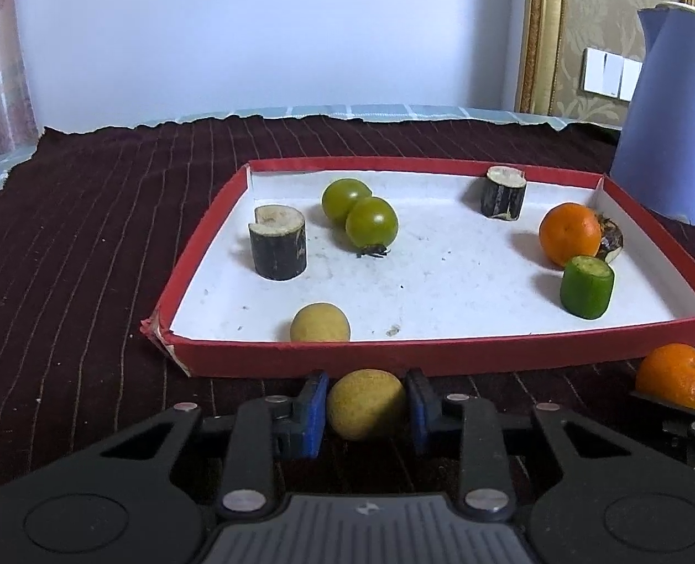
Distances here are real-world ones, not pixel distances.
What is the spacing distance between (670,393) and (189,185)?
391 millimetres

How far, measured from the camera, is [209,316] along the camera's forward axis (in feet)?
0.711

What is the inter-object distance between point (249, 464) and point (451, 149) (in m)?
0.427

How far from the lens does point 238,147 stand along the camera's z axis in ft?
1.447

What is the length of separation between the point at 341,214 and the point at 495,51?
69.2cm

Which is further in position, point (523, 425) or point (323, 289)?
point (323, 289)

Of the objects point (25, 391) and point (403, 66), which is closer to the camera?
point (25, 391)

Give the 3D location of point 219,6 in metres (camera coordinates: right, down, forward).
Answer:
(-0.276, -0.577, 0.699)

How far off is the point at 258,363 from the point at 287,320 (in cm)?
5.2

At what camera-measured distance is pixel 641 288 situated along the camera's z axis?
23.9 cm

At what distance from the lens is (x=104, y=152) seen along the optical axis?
1.523 ft

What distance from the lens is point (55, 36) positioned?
27.71 inches

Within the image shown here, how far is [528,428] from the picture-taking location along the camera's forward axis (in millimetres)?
89

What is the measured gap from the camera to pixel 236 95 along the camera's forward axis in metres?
0.825

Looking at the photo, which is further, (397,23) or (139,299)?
(397,23)

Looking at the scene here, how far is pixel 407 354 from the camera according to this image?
0.168 meters

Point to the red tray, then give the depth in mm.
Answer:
(426, 352), 167 mm

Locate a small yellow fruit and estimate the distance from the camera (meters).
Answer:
[365, 404], 0.131 meters

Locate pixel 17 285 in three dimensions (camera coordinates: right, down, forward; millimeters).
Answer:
(-254, 3, 243)
